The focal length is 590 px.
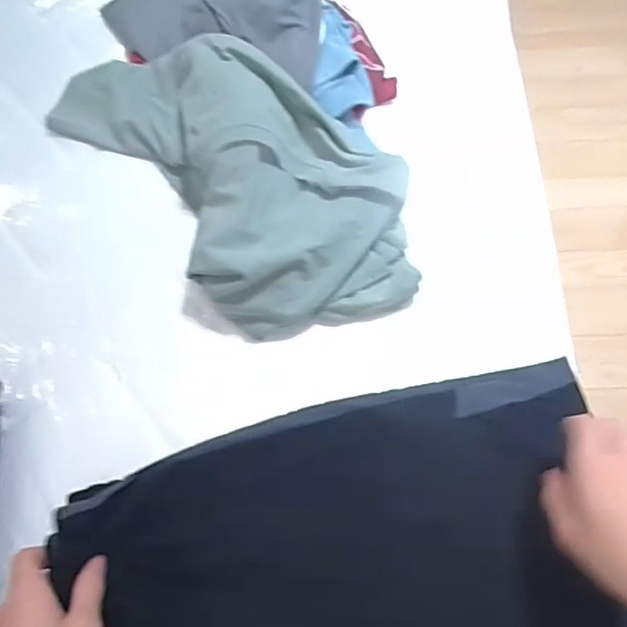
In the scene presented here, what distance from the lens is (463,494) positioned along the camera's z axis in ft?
1.543

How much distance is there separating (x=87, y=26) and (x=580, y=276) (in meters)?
0.961

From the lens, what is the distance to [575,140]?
1274 mm

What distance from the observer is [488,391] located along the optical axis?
521mm

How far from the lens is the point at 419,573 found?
446 mm

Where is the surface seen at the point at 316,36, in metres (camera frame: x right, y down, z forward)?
(0.003, -0.303, 0.643)

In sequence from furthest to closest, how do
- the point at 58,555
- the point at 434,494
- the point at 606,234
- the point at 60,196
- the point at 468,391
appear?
the point at 606,234, the point at 60,196, the point at 468,391, the point at 434,494, the point at 58,555

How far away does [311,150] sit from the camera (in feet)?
2.012

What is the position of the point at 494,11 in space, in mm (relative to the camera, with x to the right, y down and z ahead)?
(246, -410, 798)

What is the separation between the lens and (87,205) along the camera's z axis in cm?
64.0

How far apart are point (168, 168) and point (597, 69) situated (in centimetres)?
108.3

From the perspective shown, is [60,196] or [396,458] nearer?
[396,458]

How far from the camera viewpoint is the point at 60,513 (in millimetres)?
429

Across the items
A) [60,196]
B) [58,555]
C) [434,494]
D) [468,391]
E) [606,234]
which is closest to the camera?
[58,555]

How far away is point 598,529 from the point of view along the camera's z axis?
14.40 inches

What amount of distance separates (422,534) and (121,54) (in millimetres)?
644

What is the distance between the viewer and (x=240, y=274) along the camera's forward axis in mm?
516

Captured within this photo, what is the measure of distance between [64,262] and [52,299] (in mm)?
44

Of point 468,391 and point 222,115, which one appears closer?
point 468,391

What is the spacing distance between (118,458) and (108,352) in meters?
0.103

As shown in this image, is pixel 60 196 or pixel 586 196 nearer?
pixel 60 196

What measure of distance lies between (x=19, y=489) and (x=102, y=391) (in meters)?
0.107

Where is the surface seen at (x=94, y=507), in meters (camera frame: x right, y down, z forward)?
(-0.164, 0.145, 0.440)
